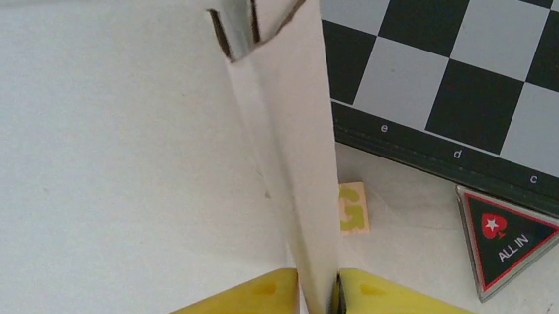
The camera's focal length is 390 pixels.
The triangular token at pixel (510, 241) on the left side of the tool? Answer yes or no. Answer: no
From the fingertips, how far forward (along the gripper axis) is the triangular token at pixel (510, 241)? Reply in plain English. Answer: The approach depth from the fingertips to the triangular token at pixel (510, 241) is about 4.3 in.
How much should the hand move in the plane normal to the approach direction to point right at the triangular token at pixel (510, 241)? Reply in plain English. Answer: The sideways and vertical offset from the gripper's axis to the triangular token at pixel (510, 241) is 4.5 in right and 3.1 in down.
